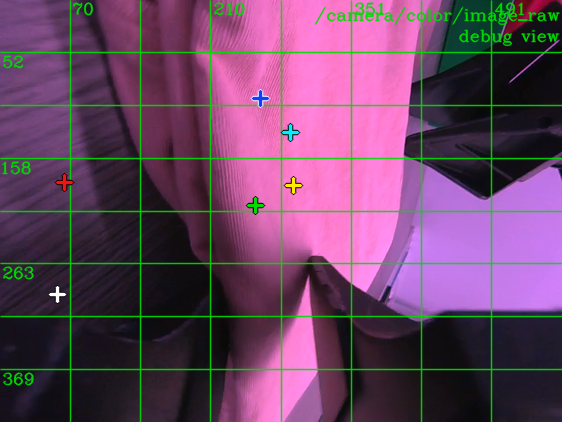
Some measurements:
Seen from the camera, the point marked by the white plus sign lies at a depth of eight centimetres.
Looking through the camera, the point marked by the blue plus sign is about nine centimetres away.
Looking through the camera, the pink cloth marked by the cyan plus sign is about eleven centimetres away.
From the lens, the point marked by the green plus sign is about ten centimetres away.
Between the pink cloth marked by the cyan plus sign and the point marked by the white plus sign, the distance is eight centimetres.
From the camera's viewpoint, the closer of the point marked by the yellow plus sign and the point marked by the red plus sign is the point marked by the red plus sign.
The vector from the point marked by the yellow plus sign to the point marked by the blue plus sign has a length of three centimetres.
